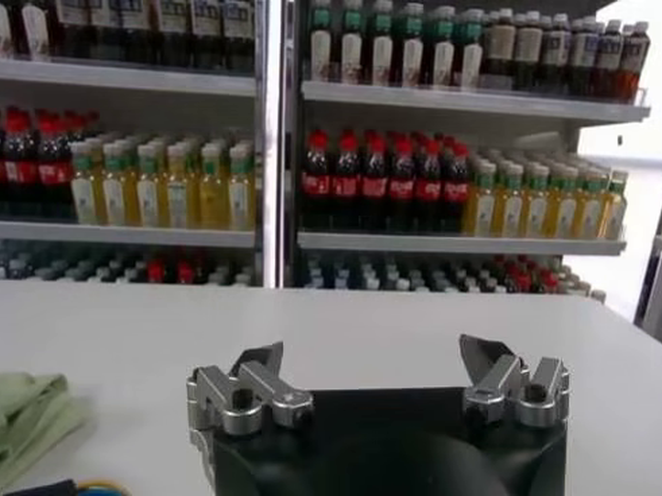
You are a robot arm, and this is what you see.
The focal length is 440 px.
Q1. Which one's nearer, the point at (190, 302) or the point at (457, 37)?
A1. the point at (190, 302)

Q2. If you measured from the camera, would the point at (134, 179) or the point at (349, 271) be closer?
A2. the point at (134, 179)

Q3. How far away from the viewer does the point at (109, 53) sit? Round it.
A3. approx. 1.04 m

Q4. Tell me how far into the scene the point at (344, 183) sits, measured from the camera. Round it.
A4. approx. 1.11 m

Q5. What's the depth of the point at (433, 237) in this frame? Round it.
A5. approx. 1.11 m

